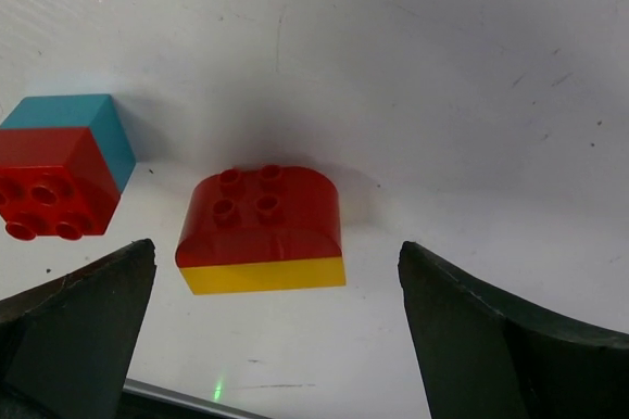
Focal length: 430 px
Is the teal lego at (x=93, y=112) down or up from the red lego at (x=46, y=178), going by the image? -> up
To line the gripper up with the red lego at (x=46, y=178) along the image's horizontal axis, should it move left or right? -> left
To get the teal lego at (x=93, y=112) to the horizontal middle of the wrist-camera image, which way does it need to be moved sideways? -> right
